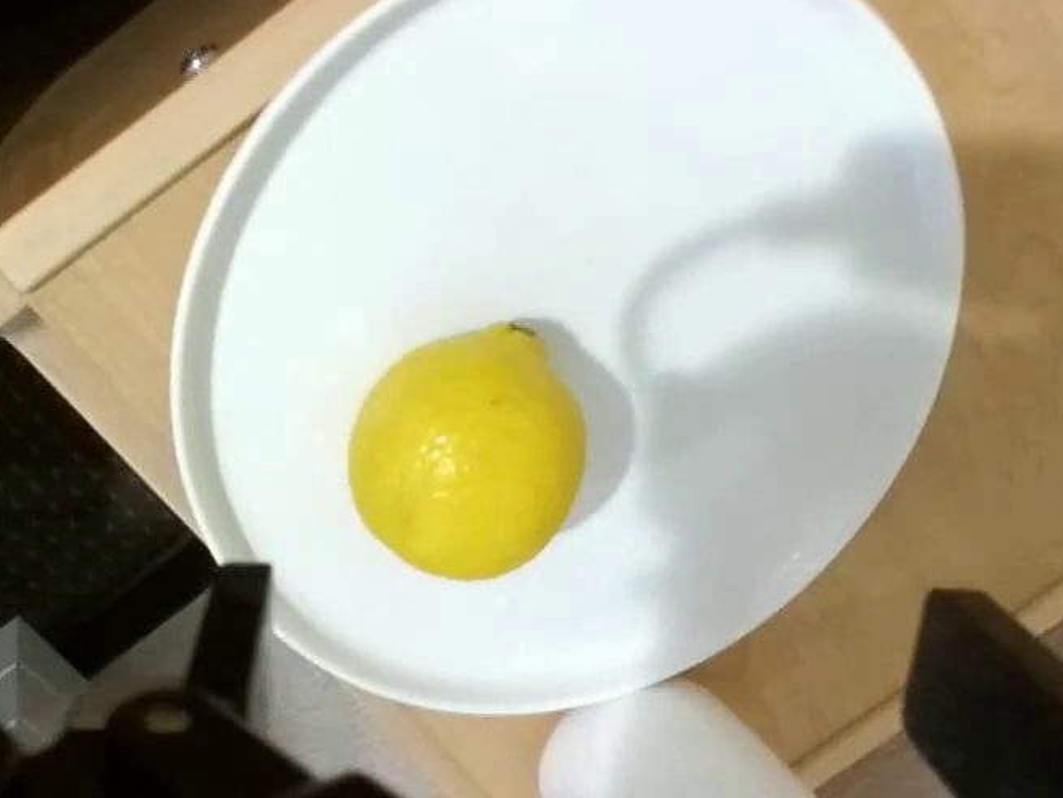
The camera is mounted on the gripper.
For the lemon, the width is 7.0 centimeters.
In the real scene, the white plate @ (608,146) and the lemon @ (464,453) are separated by 10.6 centimeters, point to point.
